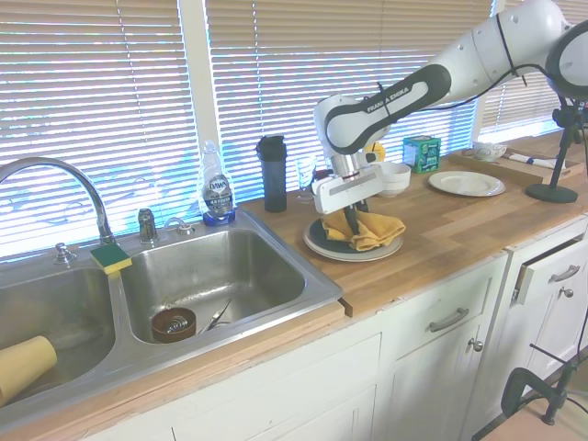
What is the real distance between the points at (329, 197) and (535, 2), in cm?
50.4
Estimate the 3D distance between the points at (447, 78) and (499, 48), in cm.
8.3
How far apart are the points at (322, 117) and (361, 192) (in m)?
0.21
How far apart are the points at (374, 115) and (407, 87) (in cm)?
7.4
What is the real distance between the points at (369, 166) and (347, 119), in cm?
20.8
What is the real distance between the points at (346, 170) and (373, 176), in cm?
9.4
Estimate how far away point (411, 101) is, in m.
0.65
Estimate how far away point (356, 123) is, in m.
0.70
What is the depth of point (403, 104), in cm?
65.8
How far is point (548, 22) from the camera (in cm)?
54.7
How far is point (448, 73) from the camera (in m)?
0.62
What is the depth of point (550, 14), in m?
0.55
